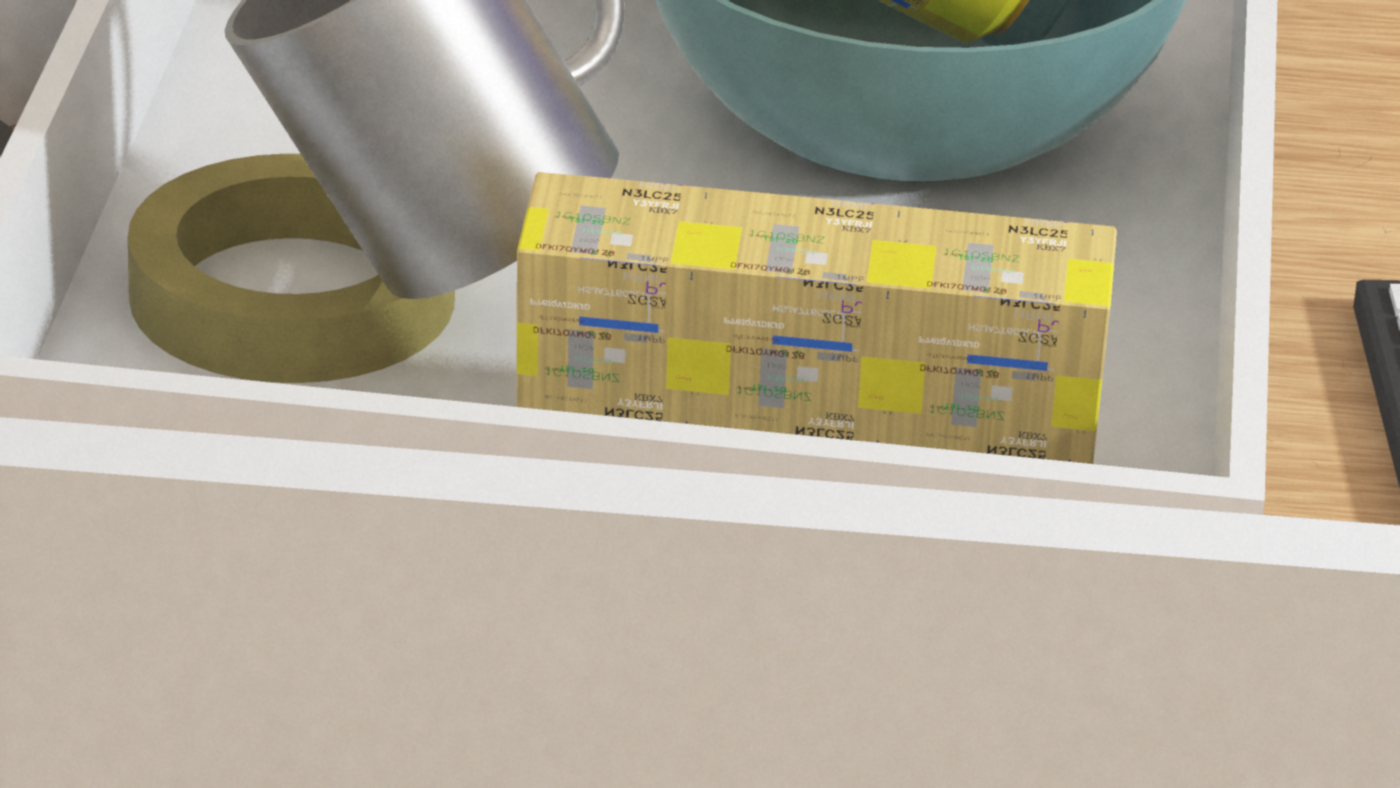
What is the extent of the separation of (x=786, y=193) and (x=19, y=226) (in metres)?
0.290

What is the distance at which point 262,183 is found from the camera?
160.4 cm

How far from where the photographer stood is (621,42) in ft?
5.731

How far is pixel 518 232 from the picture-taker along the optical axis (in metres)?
1.499

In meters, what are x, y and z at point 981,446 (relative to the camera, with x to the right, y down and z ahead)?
(0.086, 0.016, 1.467)

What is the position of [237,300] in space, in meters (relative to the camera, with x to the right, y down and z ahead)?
(-0.148, -0.030, 1.536)

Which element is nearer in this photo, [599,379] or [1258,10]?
[599,379]

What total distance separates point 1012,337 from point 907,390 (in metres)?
0.039

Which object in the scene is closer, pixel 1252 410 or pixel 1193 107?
pixel 1252 410

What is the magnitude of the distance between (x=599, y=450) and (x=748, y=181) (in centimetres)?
29.0

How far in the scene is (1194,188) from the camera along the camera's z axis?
1674 mm

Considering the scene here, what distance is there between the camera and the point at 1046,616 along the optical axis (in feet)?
3.607

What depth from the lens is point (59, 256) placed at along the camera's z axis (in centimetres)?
156.5

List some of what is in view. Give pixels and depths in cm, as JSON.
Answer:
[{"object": "box", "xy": [813, 316], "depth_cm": 144.1}]

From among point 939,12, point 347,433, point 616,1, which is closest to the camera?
point 347,433

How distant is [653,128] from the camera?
1693 mm

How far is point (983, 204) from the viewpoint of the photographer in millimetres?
1658

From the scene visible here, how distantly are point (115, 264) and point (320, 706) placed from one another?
1.626 feet
